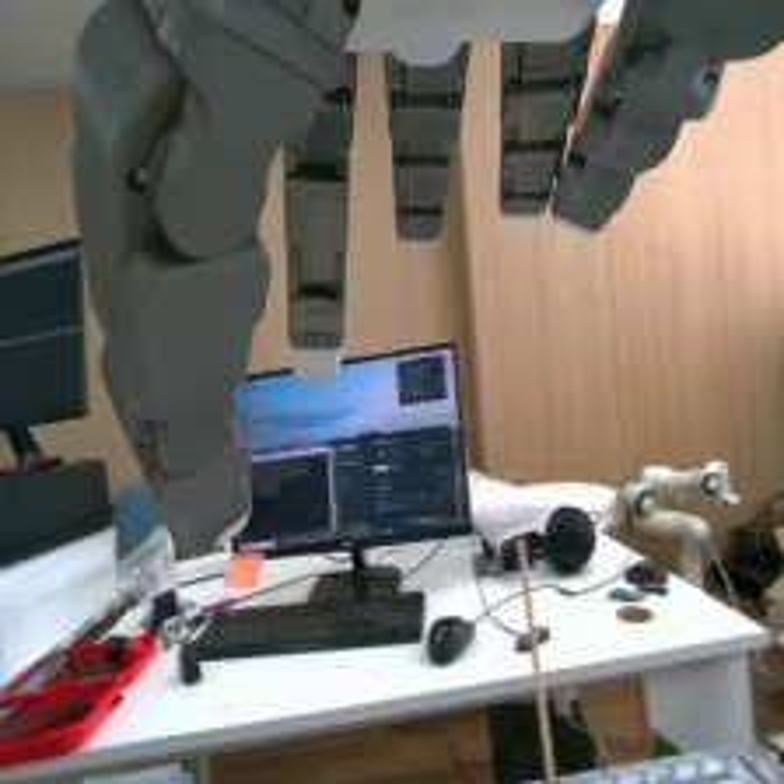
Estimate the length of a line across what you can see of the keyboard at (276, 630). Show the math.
Actual span ≈ 43.5 cm
Opposite edges: (196, 639), (422, 616)
Apparent span = √((422 − 196)² + (639 − 616)²) = 227 px
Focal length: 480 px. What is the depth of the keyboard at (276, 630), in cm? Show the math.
Depth = focal length × actual span ÷ apparent span = 480 × 43.5 ÷ 227 = 92.0 cm
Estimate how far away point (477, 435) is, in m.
2.652
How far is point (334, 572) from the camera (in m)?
1.167
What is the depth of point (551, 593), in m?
0.942
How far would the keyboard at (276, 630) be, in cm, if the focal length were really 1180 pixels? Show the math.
Depth = focal length × actual span ÷ apparent span = 1180 × 43.5 ÷ 227 = 226.1 cm
